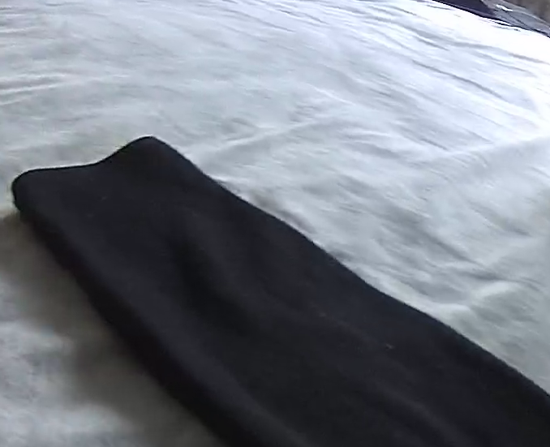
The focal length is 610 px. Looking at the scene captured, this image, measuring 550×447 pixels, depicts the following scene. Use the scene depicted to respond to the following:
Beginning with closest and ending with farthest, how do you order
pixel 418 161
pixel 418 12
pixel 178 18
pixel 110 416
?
pixel 110 416 < pixel 418 161 < pixel 178 18 < pixel 418 12

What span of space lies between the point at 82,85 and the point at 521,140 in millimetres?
334

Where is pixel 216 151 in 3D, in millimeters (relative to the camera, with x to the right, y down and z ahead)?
(-33, -41, 337)

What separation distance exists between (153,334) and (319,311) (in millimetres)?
66

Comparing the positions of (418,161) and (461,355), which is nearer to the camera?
(461,355)

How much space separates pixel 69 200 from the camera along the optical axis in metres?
0.252

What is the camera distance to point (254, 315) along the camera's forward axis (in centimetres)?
21.5

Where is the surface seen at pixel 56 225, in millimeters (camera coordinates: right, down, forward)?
(-88, -1, 235)

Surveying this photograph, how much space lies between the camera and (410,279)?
0.265 m

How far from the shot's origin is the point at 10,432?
0.158 meters

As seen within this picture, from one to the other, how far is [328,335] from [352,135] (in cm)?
20.7

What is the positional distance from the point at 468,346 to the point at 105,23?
1.487 feet

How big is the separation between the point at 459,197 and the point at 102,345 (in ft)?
0.754

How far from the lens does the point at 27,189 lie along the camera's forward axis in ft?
0.824

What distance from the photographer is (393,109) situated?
461mm

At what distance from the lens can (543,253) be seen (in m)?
0.310

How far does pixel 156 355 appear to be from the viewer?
0.625 ft

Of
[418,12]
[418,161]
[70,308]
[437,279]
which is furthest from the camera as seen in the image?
[418,12]

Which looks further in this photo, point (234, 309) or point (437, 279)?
point (437, 279)

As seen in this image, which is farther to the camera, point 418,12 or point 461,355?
point 418,12

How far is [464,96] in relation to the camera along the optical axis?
546mm

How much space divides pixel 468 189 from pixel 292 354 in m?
0.200

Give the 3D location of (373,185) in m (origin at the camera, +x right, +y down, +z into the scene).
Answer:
(0.054, -0.022, 0.332)
